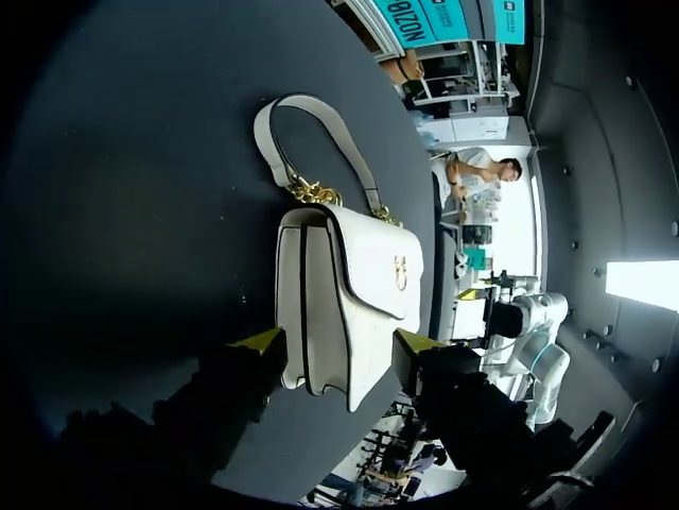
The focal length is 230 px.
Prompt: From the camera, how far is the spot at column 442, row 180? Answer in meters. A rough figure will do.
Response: Roughly 1.5 metres

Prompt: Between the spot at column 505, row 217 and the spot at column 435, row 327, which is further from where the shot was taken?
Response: The spot at column 505, row 217

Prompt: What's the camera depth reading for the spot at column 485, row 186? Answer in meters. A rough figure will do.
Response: Roughly 1.5 metres

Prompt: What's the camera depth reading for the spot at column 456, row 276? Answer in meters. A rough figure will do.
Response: Roughly 1.9 metres

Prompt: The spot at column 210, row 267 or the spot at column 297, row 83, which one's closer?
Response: The spot at column 210, row 267

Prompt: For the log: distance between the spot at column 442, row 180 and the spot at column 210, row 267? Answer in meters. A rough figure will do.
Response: Roughly 1.7 metres

